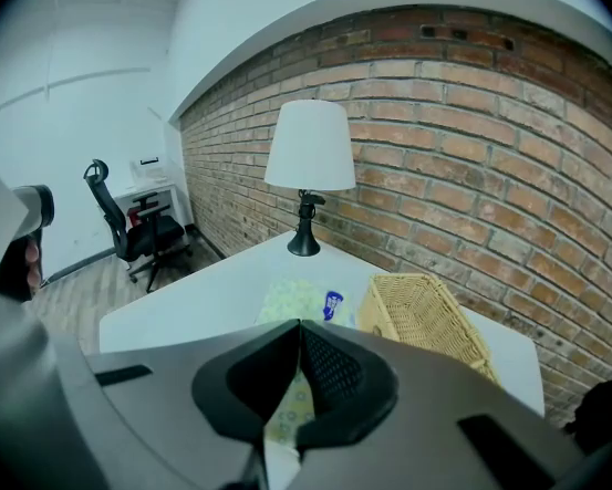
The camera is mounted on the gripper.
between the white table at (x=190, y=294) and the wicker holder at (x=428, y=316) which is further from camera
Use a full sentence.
Measured from the camera, the farther of the white table at (x=190, y=294) and the wicker holder at (x=428, y=316) is the white table.
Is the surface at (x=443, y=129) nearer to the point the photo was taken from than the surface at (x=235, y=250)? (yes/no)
yes
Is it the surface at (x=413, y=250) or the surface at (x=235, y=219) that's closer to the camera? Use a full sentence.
When the surface at (x=413, y=250) and the surface at (x=235, y=219) are compared by distance to the camera, the closer is the surface at (x=413, y=250).
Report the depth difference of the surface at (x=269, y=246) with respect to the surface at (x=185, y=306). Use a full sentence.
Behind the surface at (x=185, y=306), at a greater camera distance, sits the surface at (x=269, y=246), by 8.4 in.
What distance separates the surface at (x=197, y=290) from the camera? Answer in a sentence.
The distance between the camera and the surface at (x=197, y=290) comes out to 12.6 in.
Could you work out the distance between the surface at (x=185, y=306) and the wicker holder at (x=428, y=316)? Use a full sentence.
The wicker holder at (x=428, y=316) lies at a distance from the surface at (x=185, y=306) of about 18.2 in.
